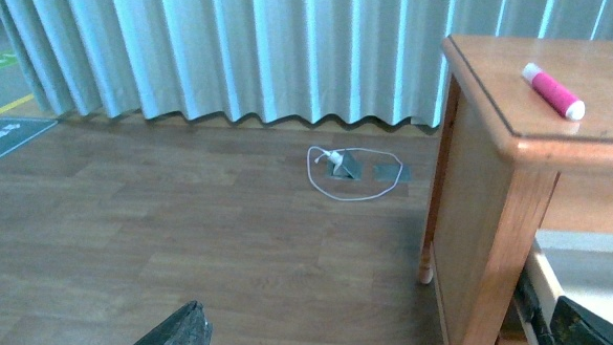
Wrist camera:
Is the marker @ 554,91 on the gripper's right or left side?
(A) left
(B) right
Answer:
B
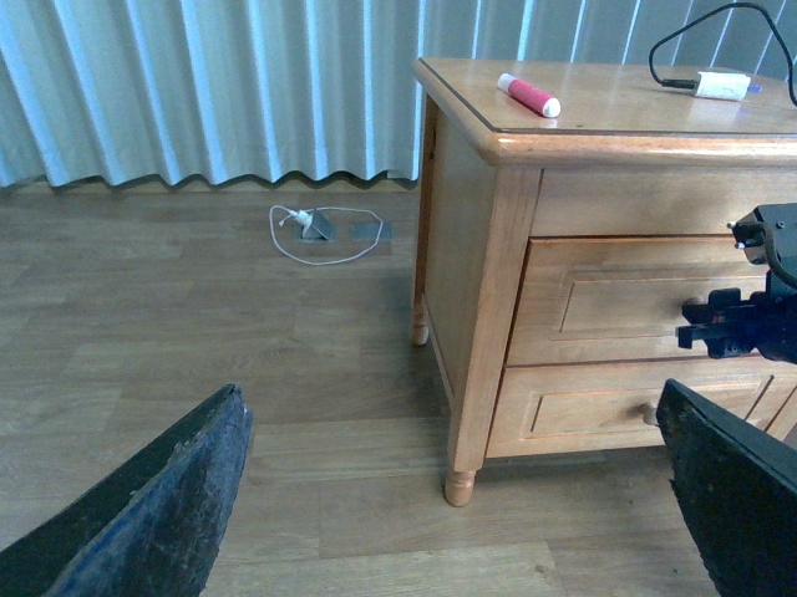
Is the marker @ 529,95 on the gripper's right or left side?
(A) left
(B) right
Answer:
B
